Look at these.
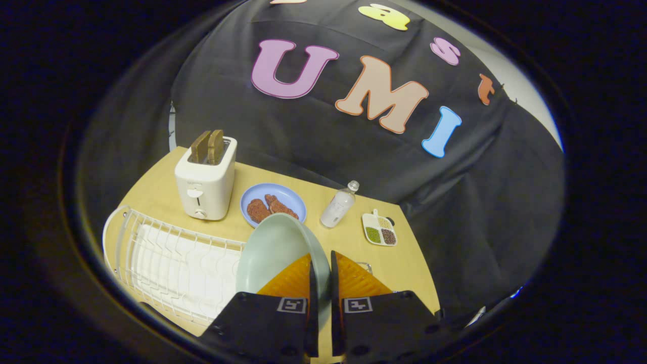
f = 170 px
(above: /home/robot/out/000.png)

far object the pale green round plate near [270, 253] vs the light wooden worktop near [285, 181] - the light wooden worktop
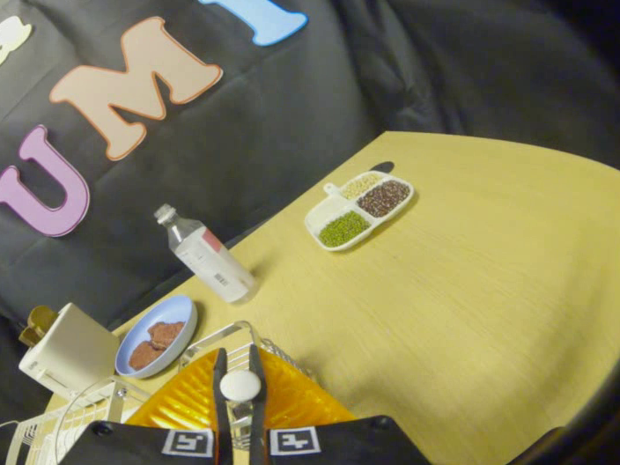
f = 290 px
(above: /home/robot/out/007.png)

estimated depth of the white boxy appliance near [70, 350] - 13 inches
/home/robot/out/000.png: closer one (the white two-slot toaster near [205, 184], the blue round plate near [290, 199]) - the white two-slot toaster
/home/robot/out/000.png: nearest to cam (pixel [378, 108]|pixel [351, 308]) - pixel [351, 308]
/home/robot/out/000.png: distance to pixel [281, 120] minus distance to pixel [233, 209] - 7 inches
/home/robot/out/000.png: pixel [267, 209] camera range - 19 inches
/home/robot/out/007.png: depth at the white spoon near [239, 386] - 4 inches
